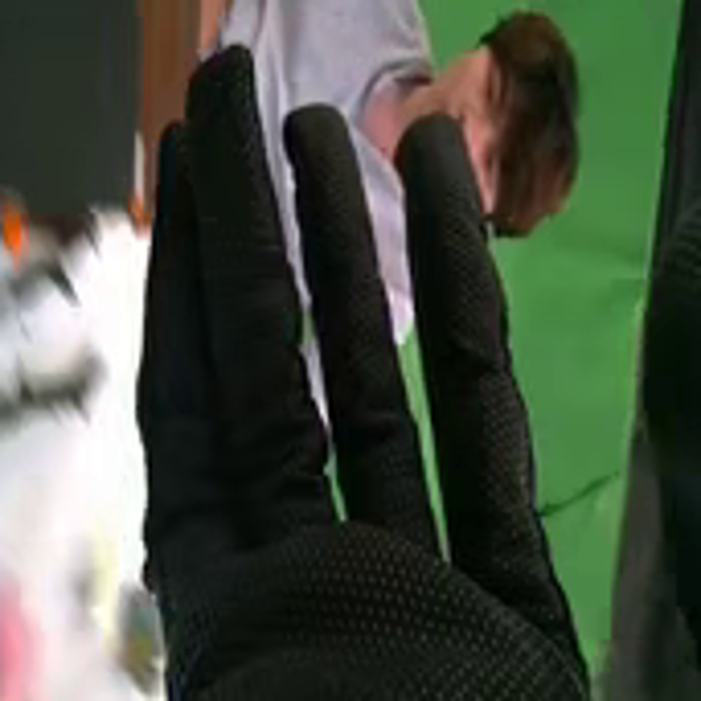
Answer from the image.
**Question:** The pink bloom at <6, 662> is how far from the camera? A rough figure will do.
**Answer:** Maybe 20 cm.

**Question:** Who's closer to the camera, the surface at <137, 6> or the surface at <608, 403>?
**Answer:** The surface at <137, 6>.

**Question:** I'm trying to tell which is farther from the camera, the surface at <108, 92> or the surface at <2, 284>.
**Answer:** Looks like the surface at <108, 92>.

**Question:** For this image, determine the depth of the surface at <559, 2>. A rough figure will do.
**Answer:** Looks like 82 cm.

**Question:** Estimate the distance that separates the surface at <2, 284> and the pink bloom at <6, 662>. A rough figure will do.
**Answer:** It comes to 9 cm.

